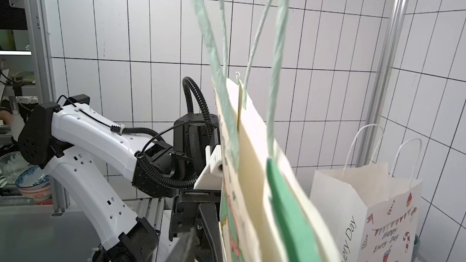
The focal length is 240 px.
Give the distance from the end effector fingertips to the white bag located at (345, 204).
436mm
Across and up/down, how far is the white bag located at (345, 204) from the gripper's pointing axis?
205mm to the right, 271mm down
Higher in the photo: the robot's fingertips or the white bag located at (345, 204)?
the white bag located at (345, 204)
